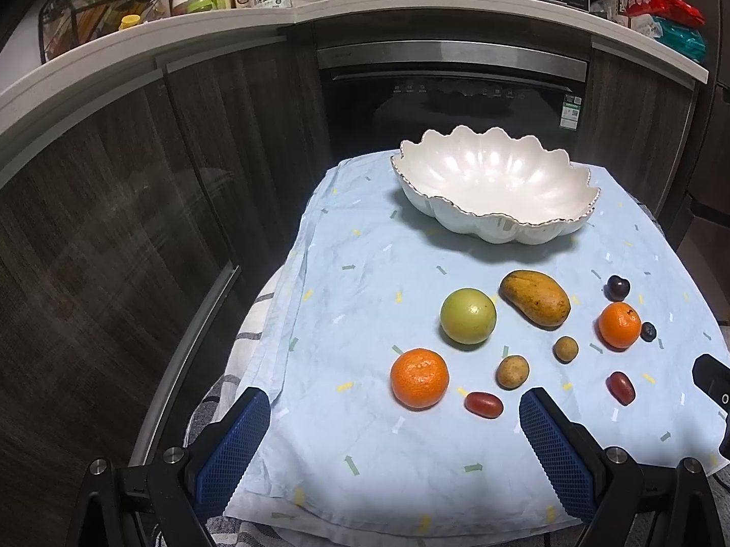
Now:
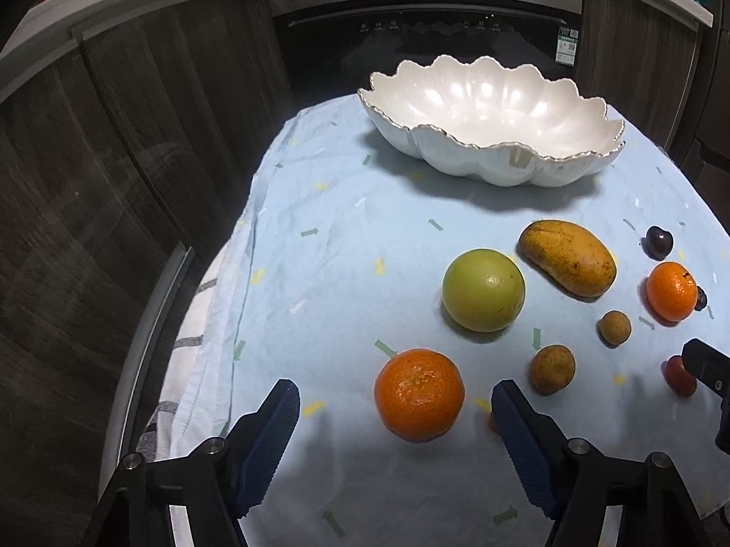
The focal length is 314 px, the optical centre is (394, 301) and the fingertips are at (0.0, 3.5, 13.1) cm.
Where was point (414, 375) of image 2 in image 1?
[417, 361]
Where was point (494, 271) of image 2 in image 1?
[475, 303]
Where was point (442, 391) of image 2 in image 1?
[435, 374]
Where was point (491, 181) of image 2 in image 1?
[485, 239]
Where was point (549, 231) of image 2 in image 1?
[522, 278]
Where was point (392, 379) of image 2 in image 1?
[403, 363]
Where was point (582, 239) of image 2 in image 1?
[545, 284]
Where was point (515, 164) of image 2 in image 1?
[501, 228]
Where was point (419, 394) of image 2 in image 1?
[420, 373]
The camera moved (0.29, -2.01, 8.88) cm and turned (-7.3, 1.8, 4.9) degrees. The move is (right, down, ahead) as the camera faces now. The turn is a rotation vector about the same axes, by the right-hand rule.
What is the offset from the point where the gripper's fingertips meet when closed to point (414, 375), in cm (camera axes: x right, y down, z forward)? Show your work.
Match in image 1: (417, 361)
Lens distortion: small
With the camera's turn undone = (417, 361) rotated by (7.3, -1.8, -4.9) degrees = (410, 319)
Parallax in y = 319 - 375 = -56 px
Pixels from centre = 319 - 301 = 18 px
Depth = (focal length * move down - pixels from centre * move ahead) / parallax = (314 * (-2.01) - 18 * 8.88) / (-56) = (-631.14 - 159.84) / (-56) = -790.98 / (-56) = 14.1 cm
Right of the camera = (x - centre x) * depth / focal length = (414 - 394) * 14.1 / 314 = 0.9 cm
Down from the camera = (y - centre y) * depth / focal length = (375 - 301) * 14.1 / 314 = 3.3 cm
From the fingertips = (right, down, depth) - fingertips = (0.9, 3.3, 14.1) - (0.0, 3.5, 13.1) = (0.9, -0.2, 1.0) cm
Between the fingers? maybe
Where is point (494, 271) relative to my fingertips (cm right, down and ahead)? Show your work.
Match in image 1: (475, 303)
Lens distortion: small
With the camera's turn undone = (475, 303) rotated by (7.3, -1.8, -4.9) degrees = (463, 256)
Parallax in x = 463 - 494 = -31 px
Pixels from centre = 463 - 394 = 69 px
Depth = (focal length * move right - pixels from centre * move ahead) / parallax = (314 * 0.29 - 69 * 8.88) / (-31) = (91.06 - 612.72) / (-31) = -521.66 / (-31) = 16.8 cm
Right of the camera: about 5.6 cm
Down from the camera: about -1.6 cm
From the fingertips = (right, down, depth) - fingertips = (5.6, -1.6, 16.8) - (0.0, 3.5, 13.1) = (5.6, -5.1, 3.7) cm
Between the fingers? no
